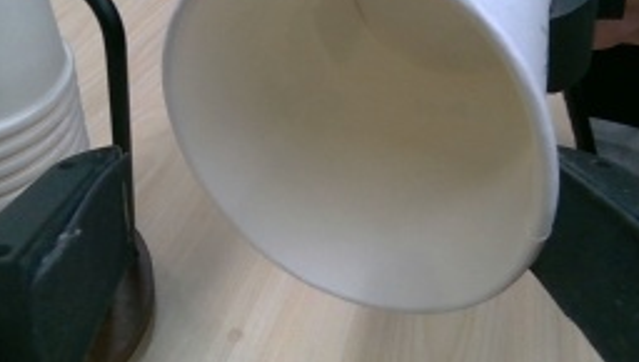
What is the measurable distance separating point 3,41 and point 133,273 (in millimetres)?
123

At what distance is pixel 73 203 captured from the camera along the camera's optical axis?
7.3 centimetres

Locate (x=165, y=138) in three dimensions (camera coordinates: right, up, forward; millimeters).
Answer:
(-88, 24, 302)

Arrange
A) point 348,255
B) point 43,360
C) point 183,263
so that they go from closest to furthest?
point 43,360, point 348,255, point 183,263

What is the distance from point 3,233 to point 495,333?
223 mm

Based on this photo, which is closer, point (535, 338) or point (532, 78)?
point (532, 78)

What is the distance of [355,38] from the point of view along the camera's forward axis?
13.8cm

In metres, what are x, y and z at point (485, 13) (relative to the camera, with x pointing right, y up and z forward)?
(0.021, 0.021, 0.068)

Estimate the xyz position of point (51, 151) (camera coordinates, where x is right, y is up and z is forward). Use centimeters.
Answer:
(-7.2, 0.8, 14.0)

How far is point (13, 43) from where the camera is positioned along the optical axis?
0.119 m

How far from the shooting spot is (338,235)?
0.375 ft

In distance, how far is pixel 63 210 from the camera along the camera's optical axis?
7.1 cm

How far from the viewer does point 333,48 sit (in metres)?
0.132

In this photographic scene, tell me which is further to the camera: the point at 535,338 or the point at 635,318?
the point at 535,338

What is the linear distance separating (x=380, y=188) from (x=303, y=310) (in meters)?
0.126

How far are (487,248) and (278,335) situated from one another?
145 millimetres

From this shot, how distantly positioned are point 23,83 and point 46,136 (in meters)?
0.017

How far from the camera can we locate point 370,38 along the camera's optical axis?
0.464 ft

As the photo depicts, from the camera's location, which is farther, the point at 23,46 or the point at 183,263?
the point at 183,263

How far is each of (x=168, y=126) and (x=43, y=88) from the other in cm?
17.9

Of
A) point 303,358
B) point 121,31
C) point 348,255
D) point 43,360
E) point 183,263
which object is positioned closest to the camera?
point 43,360

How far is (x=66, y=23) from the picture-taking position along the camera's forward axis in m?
0.378

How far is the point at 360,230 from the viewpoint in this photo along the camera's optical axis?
115mm
